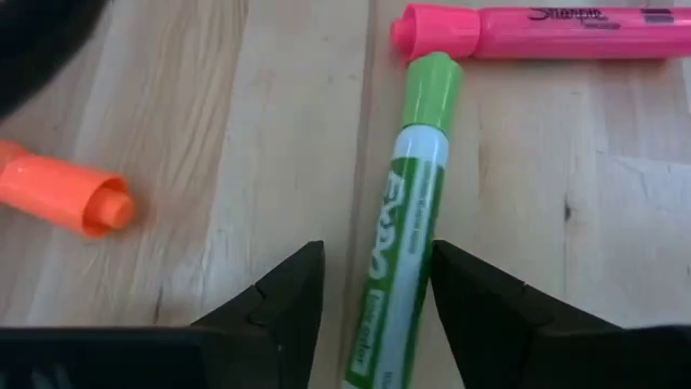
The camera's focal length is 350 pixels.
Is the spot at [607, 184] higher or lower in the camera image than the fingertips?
higher
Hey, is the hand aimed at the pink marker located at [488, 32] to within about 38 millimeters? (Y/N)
N
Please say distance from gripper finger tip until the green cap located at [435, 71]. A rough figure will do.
2 inches
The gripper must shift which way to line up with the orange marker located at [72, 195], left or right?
left
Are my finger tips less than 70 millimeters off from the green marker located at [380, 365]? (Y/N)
Y
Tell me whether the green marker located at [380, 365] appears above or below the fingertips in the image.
below
